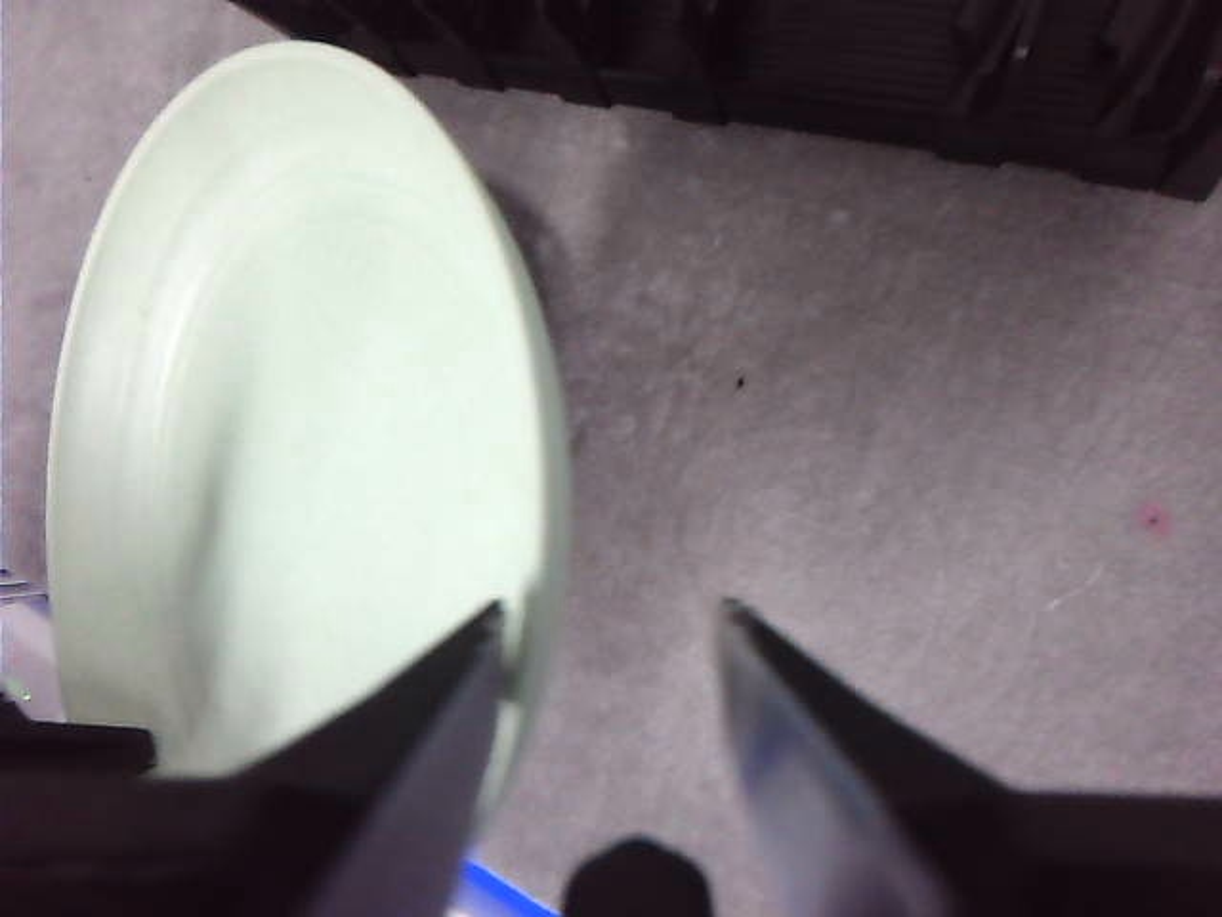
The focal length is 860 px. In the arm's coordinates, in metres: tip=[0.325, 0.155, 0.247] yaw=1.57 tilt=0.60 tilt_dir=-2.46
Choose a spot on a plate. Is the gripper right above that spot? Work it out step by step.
Plate: pixel (287, 402)
Where the gripper would land: (851, 566)
Gap right in the image ≈ -0.117 m
Gap up in the image ≈ 0.046 m
Image right, in the arm's axes = (cos(yaw), sin(yaw)) = (cos(1.57), sin(1.57)) = (0.001, 1.000)
Image up, in the arm's axes = (-sin(yaw), cos(yaw)) = (-1.000, 0.001)
Move = gap right · image right + gap up · image up = -0.117 · (0.001, 1.000) + 0.046 · (-1.000, 0.001) = (-0.046, -0.117) m
Target = tip + move = (0.325, 0.155) + (-0.046, -0.117) = (0.279, 0.038) m
Distance to move = √((-0.046)² + (-0.117)²) = 0.126 m
Lined up (within 0.02 m)? 0.126 ≥ 0.02, so no
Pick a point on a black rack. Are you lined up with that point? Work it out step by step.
Black rack: pixel (860, 56)
Where the gripper would land: (851, 566)
Gap right in the image ≈ 0.007 m
Gap up in the image ≈ 0.203 m
Image right, in the arm's axes = (cos(yaw), sin(yaw)) = (cos(1.57), sin(1.57)) = (0.001, 1.000)
Image up, in the arm's axes = (-sin(yaw), cos(yaw)) = (-1.000, 0.001)
Move = gap right · image right + gap up · image up = 0.007 · (0.001, 1.000) + 0.203 · (-1.000, 0.001) = (-0.203, 0.007) m
Target = tip + move = (0.325, 0.155) + (-0.203, 0.007) = (0.122, 0.162) m
Distance to move = √((-0.203)² + 0.007²) = 0.203 m
Lined up (within 0.02 m)? 0.203 ≥ 0.02, so no
